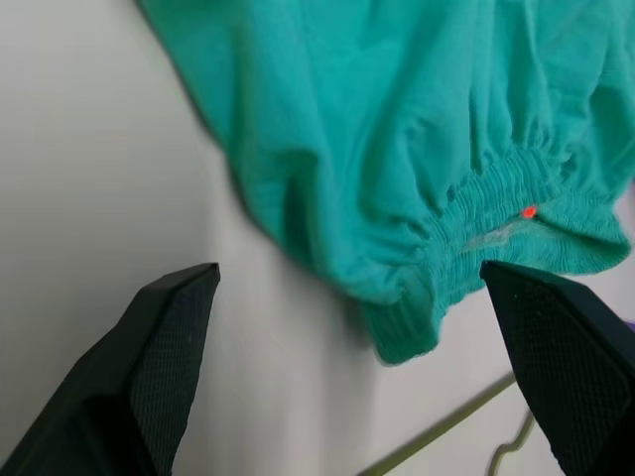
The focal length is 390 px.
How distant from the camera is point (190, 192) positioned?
101mm

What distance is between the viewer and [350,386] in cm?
14.2

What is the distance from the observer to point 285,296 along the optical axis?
12.2 centimetres

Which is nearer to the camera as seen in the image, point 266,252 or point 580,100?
point 266,252

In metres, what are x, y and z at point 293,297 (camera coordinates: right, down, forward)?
(-0.006, 0.018, 0.124)

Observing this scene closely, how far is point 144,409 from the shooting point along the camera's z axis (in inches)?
2.44

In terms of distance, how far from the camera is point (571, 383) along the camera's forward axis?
0.224ft

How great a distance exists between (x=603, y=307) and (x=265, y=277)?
3.20 inches

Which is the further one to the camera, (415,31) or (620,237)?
(620,237)

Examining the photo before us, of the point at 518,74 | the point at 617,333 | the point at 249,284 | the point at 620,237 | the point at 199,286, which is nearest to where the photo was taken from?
the point at 617,333

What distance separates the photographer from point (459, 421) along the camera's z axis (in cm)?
19.2

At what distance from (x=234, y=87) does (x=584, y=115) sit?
8.00 inches

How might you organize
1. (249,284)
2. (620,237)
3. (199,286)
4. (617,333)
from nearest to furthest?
1. (617,333)
2. (199,286)
3. (249,284)
4. (620,237)

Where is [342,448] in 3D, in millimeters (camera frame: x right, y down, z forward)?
(11, 76, 140)

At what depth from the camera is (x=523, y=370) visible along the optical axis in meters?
0.084

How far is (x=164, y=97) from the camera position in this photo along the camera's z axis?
94mm

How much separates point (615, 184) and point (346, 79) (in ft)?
0.733

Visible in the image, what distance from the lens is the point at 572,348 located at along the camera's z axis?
0.222ft

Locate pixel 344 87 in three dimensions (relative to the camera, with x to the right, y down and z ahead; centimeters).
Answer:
(0.9, -4.3, 11.1)

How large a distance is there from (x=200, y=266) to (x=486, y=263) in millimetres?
72

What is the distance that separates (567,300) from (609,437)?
0.074ft

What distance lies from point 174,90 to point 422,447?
0.173 metres

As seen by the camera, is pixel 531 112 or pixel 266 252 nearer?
pixel 266 252
